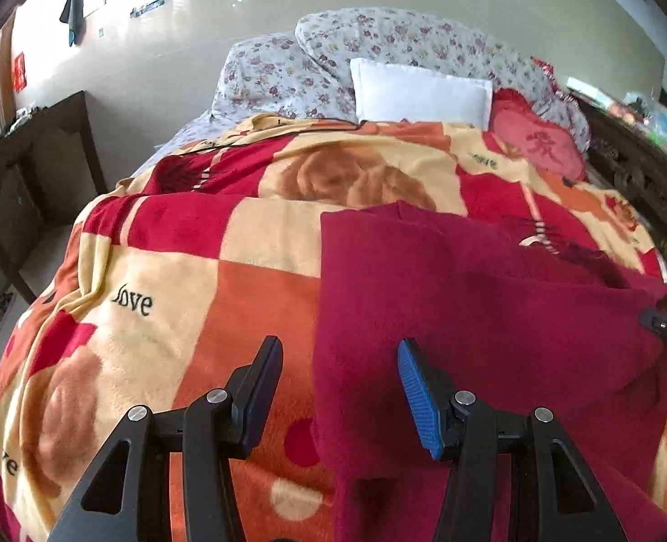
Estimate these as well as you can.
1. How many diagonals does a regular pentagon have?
A regular pentagon has five diagonals.
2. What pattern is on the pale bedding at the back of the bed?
Small flowers
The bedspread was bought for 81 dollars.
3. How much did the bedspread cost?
The bedspread cost 81 dollars.
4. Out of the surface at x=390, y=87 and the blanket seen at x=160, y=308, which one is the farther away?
Looks like the surface at x=390, y=87.
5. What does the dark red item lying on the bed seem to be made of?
Soft fleece-like fabric
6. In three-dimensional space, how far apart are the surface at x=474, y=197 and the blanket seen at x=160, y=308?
My estimate is 39.0 centimetres.
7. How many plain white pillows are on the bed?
There is one plain white pillow.
